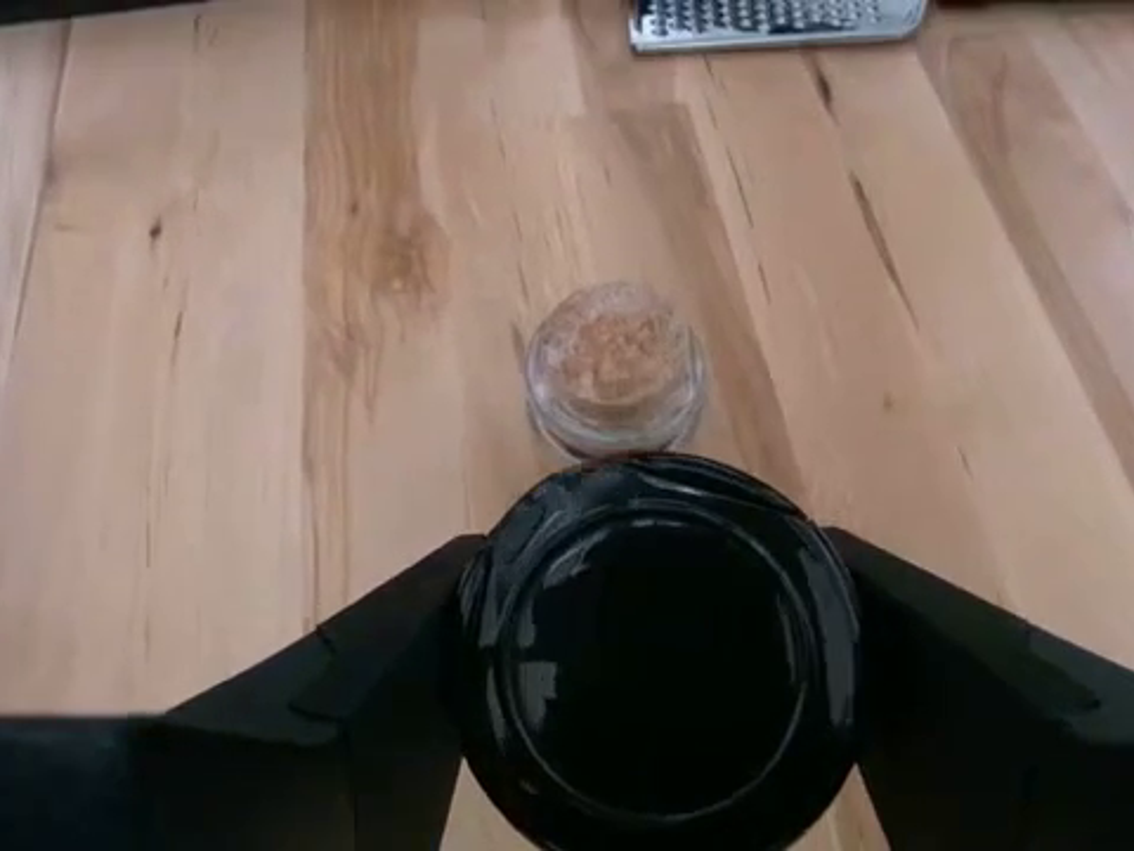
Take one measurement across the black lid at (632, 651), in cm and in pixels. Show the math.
Actual size: about 4.1 cm
Edges: (461, 651), (856, 651)
Apparent size = 856 - 461 = 395 px
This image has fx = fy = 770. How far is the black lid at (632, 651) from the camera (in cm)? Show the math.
Distance = focal length * actual size / apparent size = 770 * 4.1 / 395 = 8.0 cm
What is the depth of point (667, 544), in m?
0.08
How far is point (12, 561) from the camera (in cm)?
20.1
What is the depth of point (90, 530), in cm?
20.5
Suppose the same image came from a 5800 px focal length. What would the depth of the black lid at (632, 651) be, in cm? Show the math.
Distance = focal length * actual size / apparent size = 5800 * 4.1 / 395 = 60.2 cm
